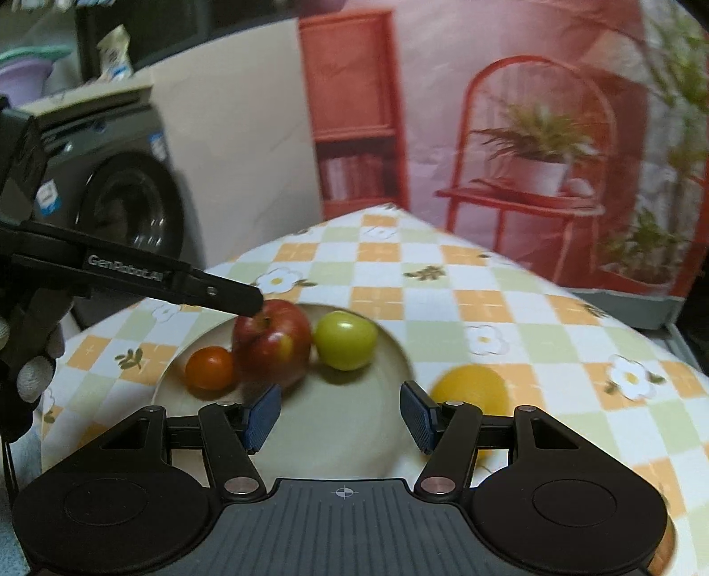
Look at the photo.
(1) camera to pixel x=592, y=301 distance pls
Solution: 0.82 metres
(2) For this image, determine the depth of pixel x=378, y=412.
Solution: 0.22 metres
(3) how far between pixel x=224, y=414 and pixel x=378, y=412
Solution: 0.15 metres
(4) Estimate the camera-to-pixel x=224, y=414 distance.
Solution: 0.09 metres
